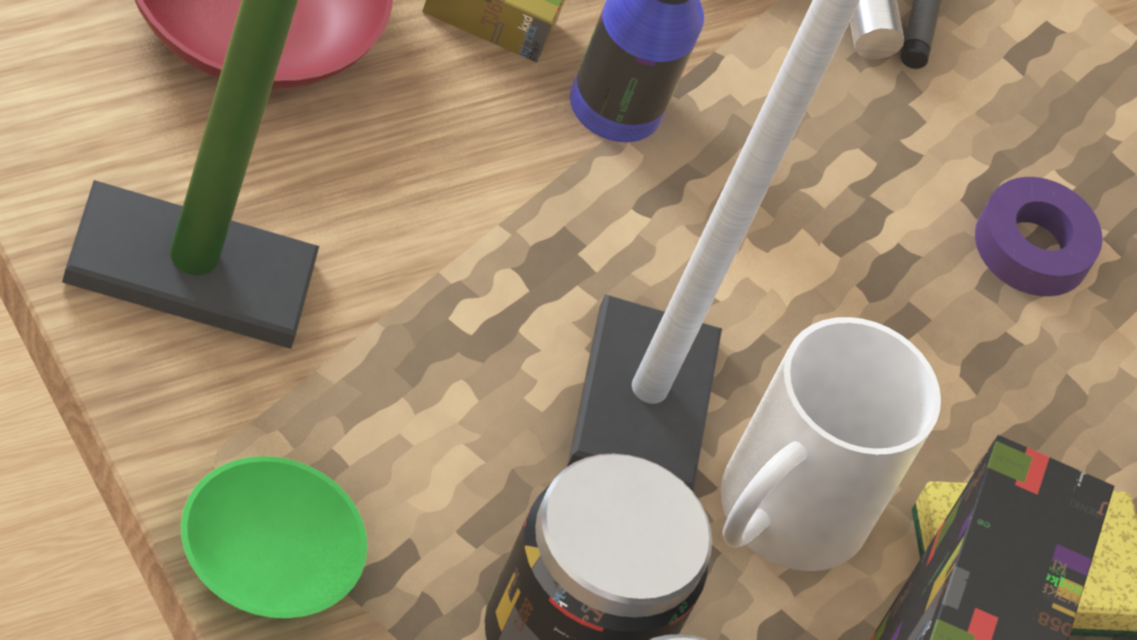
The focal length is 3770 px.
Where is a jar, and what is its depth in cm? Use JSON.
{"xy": [604, 556], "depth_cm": 168.8}
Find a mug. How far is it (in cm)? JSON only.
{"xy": [814, 473], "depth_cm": 177.7}
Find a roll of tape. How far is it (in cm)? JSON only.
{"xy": [1026, 257], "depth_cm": 196.7}
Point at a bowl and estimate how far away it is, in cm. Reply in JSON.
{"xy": [274, 537], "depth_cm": 176.9}
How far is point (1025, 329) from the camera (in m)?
1.964
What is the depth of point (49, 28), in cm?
191.5
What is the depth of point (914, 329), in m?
1.945
